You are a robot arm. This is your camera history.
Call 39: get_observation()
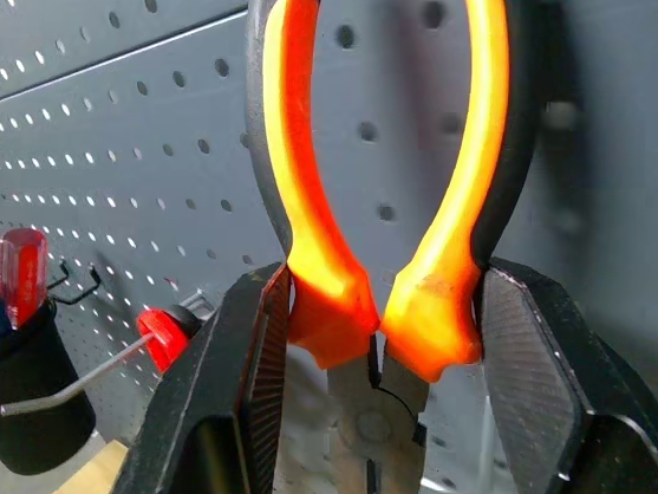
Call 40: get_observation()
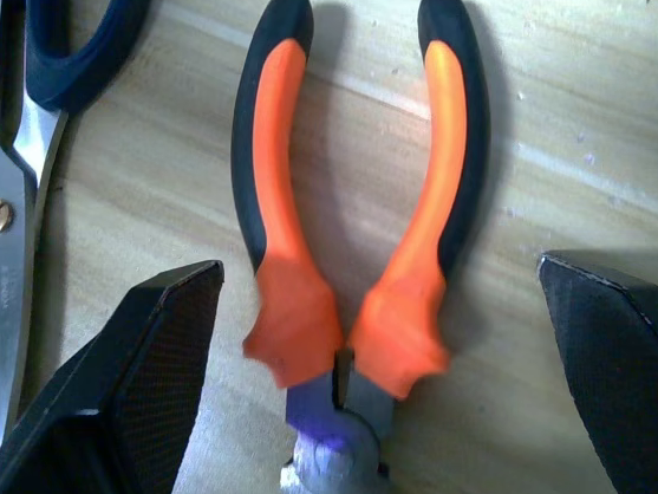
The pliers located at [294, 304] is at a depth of 98 mm.
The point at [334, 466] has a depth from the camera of 95 mm.
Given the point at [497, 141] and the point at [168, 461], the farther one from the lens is the point at [497, 141].
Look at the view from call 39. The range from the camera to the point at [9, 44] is 229 mm.
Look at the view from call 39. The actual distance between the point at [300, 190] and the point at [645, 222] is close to 80 mm.
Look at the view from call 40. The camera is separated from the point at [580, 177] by 105 mm.
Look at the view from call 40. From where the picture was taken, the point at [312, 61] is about 123 mm away.
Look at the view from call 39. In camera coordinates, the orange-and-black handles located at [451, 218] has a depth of 83 mm.
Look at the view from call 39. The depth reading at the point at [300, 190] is 87 mm.
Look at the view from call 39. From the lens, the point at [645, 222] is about 105 mm away.
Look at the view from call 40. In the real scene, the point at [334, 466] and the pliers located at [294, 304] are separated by 34 mm, point to point.
